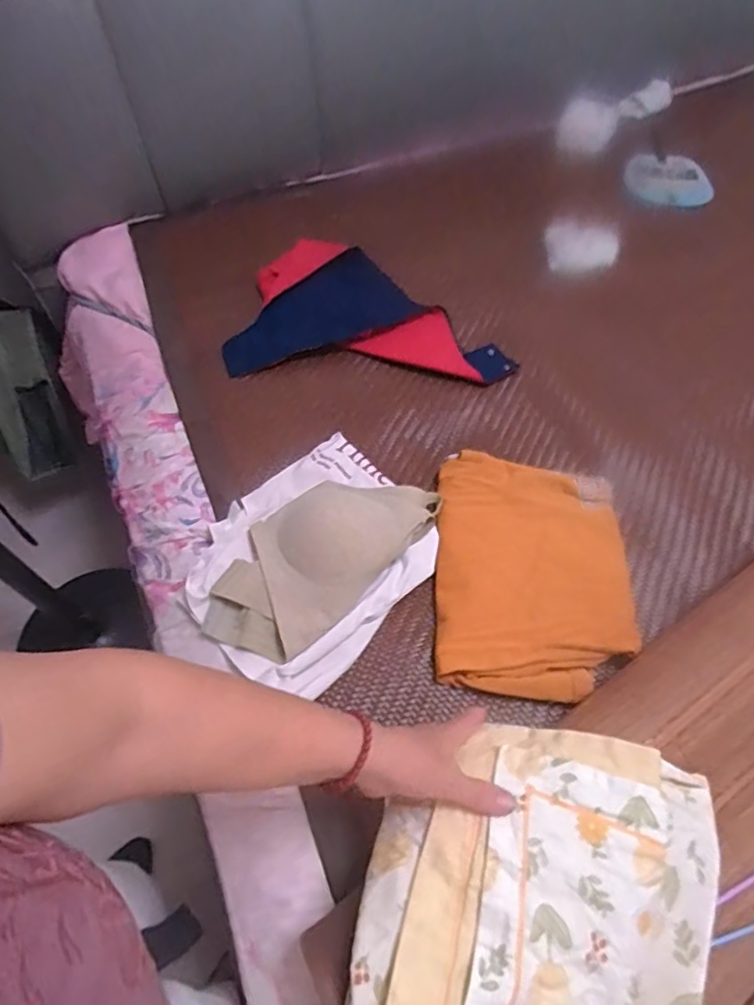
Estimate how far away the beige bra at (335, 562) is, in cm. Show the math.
Opposite edges: (404, 485), (245, 650)
Actual size ≈ 26.4 cm
Size in the image = √((404 − 245)² + (650 − 485)²) = 229 px
Focal length ≈ 590 px
Distance from the camera = focal length × actual size ÷ size in the image = 590 × 26.4 ÷ 229 = 68.0 cm
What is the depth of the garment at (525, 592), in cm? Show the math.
Opposite edges: (539, 468), (539, 702)
Actual size ≈ 27.4 cm
Size in the image = 702 − 468 = 234 px
Distance from the camera = focal length × actual size ÷ size in the image = 590 × 27.4 ÷ 234 = 69.1 cm
